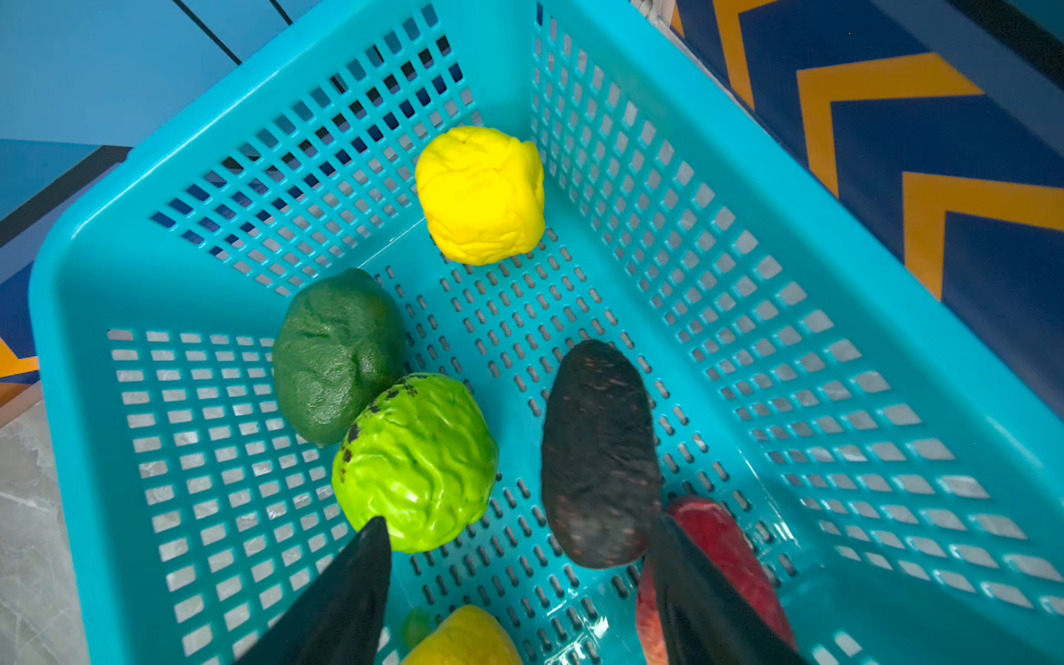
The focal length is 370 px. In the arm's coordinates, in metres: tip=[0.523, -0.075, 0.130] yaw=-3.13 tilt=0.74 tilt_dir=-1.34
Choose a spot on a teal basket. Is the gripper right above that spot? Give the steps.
Teal basket: at (748, 287)
Spot straight below the gripper: (551, 498)
Gap right in the image: about 0.077 m
Gap up in the image: about 0.074 m
Image right, in the arm's axes = (cos(yaw), sin(yaw)) = (cos(-3.13), sin(-3.13)) = (-1.000, -0.012)
Image up, in the arm's axes = (-sin(yaw), cos(yaw)) = (0.012, -1.000)
Move = gap right * image right + gap up * image up = 0.077 * (-1.000, -0.012) + 0.074 * (0.012, -1.000) = (-0.076, -0.075) m
Target = tip + move = (0.523, -0.075) + (-0.076, -0.075) = (0.447, -0.150) m
Distance to move = sqrt((-0.076)^2 + (-0.075)^2) = 0.107 m
Lined up (within 0.02 m)? 0.107 >= 0.02, so no
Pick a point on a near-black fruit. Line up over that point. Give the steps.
Near-black fruit: at (599, 454)
Spot straight below the gripper: (551, 498)
Gap right in the image: about 0.019 m
Gap up in the image: about 0.017 m
Image right, in the arm's axes = (cos(yaw), sin(yaw)) = (cos(-3.13), sin(-3.13)) = (-1.000, -0.012)
Image up, in the arm's axes = (-sin(yaw), cos(yaw)) = (0.012, -1.000)
Move = gap right * image right + gap up * image up = 0.019 * (-1.000, -0.012) + 0.017 * (0.012, -1.000) = (-0.019, -0.017) m
Target = tip + move = (0.523, -0.075) + (-0.019, -0.017) = (0.504, -0.092) m
Distance to move = sqrt((-0.019)^2 + (-0.017)^2) = 0.025 m
Lined up before moving (within 0.02 m)? 0.025 >= 0.02, so no
